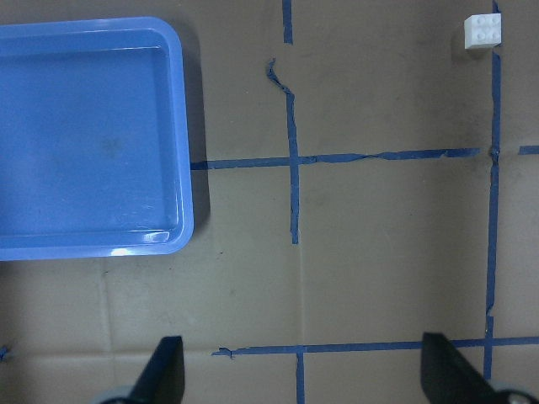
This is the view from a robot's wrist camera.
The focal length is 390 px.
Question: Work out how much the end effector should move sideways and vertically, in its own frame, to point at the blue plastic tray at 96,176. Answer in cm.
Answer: Left: 22.6 centimetres, then up: 5.4 centimetres

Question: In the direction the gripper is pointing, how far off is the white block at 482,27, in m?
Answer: 0.292 metres

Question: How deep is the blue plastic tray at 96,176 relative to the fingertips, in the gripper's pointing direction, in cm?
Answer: 32.4 centimetres

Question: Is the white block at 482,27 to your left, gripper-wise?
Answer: No

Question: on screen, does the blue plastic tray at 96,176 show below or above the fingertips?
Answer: Above

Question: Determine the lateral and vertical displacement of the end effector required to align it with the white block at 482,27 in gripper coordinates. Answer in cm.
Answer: Right: 21.8 centimetres, then up: 21.8 centimetres

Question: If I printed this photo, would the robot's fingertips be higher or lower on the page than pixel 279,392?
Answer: Higher

